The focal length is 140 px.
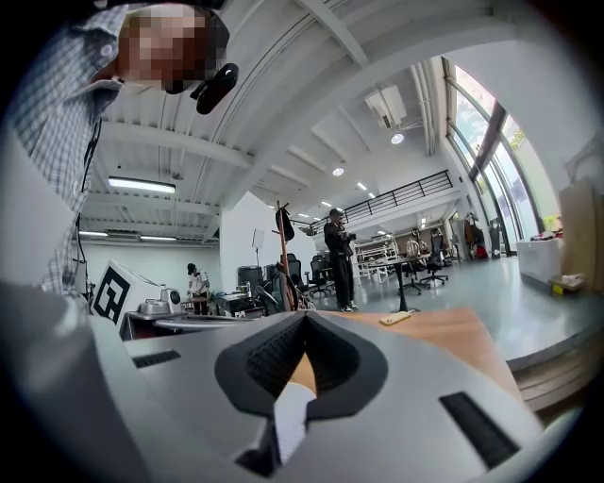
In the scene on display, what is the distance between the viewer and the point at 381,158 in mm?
4843

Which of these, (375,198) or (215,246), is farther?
(375,198)

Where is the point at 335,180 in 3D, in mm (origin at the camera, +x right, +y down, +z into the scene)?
(1273, -2648, 5760)

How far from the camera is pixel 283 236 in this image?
1.198 m

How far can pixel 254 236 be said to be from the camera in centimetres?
286.4

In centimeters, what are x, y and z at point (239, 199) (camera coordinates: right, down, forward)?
(-135.0, -87.3, 268.3)

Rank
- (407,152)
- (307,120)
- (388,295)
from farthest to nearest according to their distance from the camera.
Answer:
(407,152) → (388,295) → (307,120)

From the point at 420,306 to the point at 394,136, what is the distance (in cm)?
516.0

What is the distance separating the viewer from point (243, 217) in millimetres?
3541

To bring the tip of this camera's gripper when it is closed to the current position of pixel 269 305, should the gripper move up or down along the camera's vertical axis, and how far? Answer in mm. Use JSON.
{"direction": "down", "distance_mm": 408}

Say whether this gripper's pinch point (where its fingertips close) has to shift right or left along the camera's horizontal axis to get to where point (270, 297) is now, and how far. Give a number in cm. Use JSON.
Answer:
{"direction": "left", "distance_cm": 23.0}

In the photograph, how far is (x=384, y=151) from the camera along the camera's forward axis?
15.395 ft

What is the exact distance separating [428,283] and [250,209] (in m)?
4.581

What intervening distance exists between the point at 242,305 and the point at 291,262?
1.295 meters

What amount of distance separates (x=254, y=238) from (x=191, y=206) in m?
1.766

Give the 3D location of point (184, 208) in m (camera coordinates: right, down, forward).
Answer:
(-2.750, -0.761, 2.625)

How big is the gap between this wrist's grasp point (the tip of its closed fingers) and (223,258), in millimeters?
3318

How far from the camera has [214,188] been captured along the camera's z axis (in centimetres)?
249.8

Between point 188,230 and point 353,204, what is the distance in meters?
6.535

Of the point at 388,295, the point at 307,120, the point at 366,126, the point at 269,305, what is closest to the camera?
the point at 269,305

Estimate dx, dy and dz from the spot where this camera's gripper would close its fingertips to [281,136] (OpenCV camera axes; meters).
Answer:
(-0.279, -1.318, 1.353)

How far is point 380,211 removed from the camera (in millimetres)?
5425

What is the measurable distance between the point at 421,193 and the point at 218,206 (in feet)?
21.658

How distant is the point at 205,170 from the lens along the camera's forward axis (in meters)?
1.959

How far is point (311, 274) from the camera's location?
4097mm

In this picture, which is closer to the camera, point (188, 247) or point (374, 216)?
point (188, 247)

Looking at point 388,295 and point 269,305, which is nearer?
point 269,305
